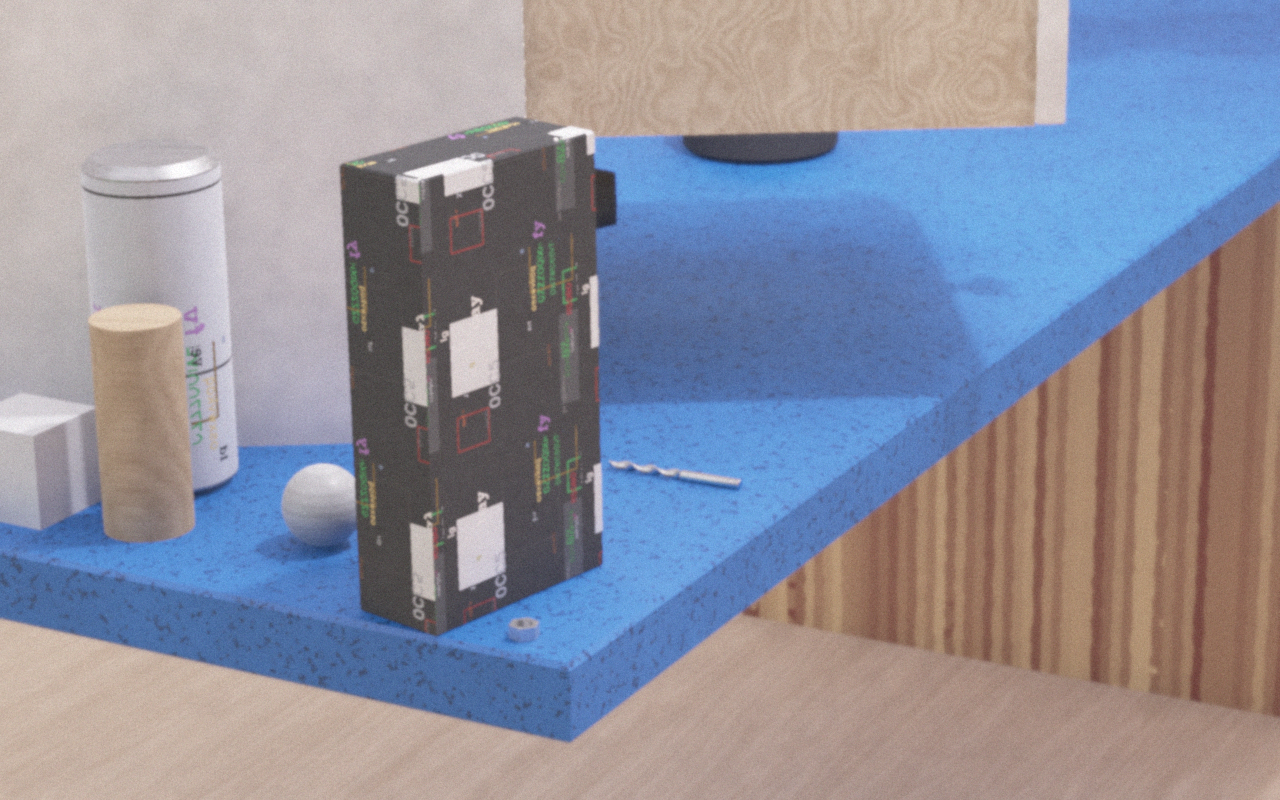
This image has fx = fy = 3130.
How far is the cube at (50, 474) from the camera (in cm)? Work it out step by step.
True span ≈ 5.0 cm
Endpoints: (50, 524), (51, 399)
Apparent span = √((51 − 50)² + (524 − 399)²) = 125 px
Distance = focal length × true span / apparent span = 3130 × 5.0 / 125 = 125.2 cm
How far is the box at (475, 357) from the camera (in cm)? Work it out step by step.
True span ≈ 17.0 cm
Endpoints: (465, 130), (488, 613)
Apparent span = √((488 − 465)² + (613 − 130)²) = 484 px
Distance = focal length × true span / apparent span = 3130 × 17.0 / 484 = 109.9 cm
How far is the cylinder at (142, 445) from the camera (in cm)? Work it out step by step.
True span ≈ 9.0 cm
Endpoints: (134, 304), (149, 542)
Apparent span = √((149 − 134)² + (542 − 304)²) = 238 px
Distance = focal length × true span / apparent span = 3130 × 9.0 / 238 = 118.4 cm
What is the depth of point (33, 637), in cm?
265.4
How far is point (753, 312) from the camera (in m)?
1.448
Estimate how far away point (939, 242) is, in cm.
155.5
